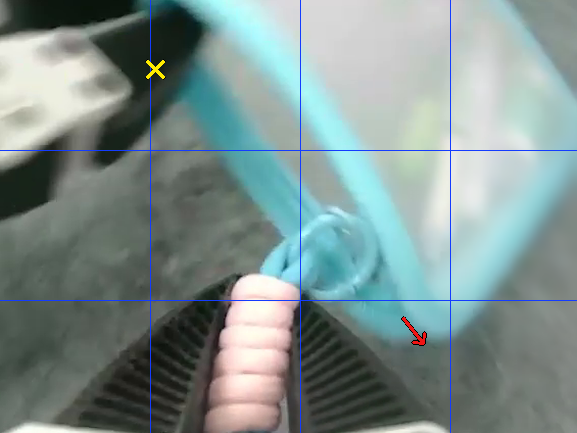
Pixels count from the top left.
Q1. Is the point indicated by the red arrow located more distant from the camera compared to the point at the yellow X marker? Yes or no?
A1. Yes.

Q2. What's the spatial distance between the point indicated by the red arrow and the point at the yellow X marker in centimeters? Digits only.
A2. 18.3

